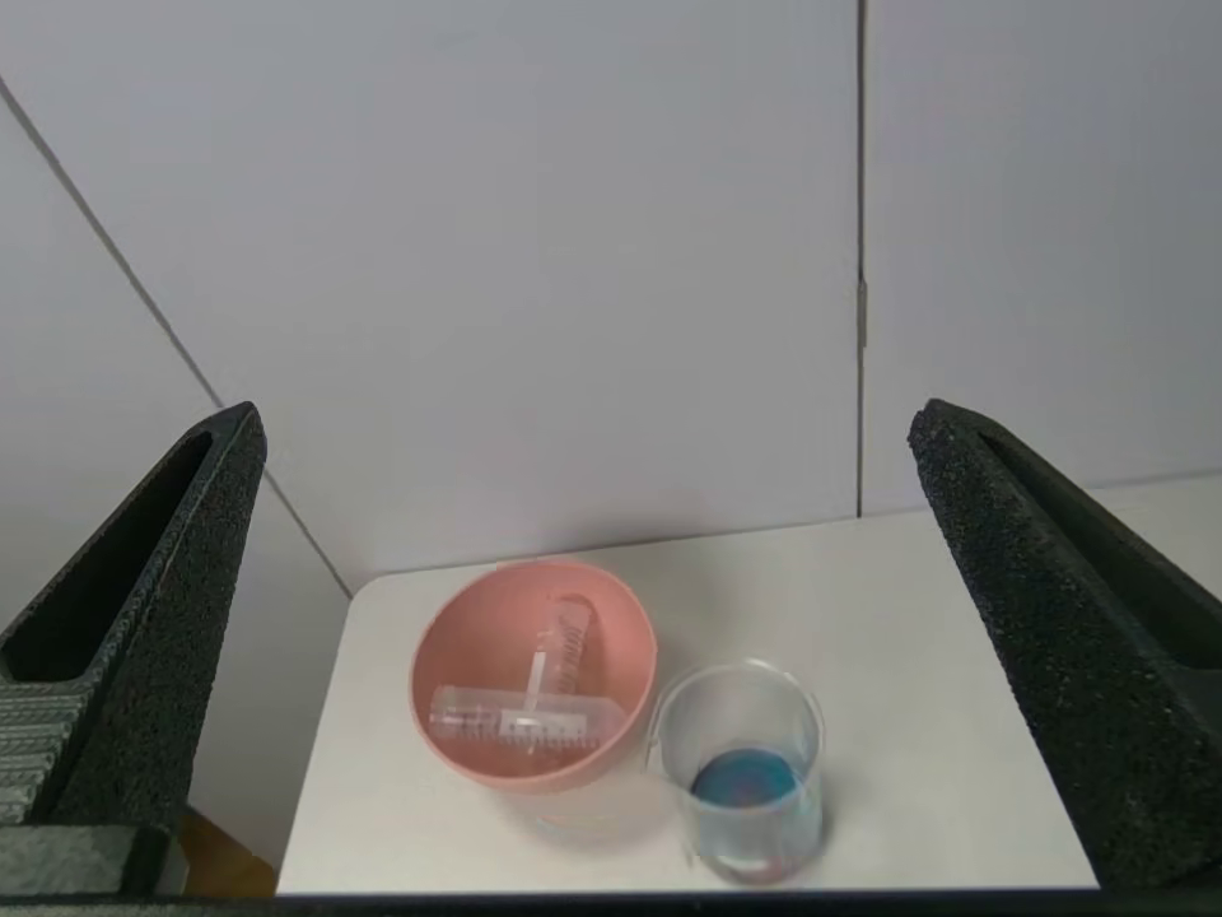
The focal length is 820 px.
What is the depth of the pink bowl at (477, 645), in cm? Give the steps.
Real size ~ 14.6 cm
Edge pixels: (411, 676), (653, 676)
Size in pixels = 653 - 411 = 242 px
Depth = focal length * real size / size in pixels = 820 * 14.6 / 242 = 49.5 cm
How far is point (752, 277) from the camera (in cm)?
45.3
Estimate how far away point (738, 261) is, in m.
0.45
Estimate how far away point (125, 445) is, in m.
0.57
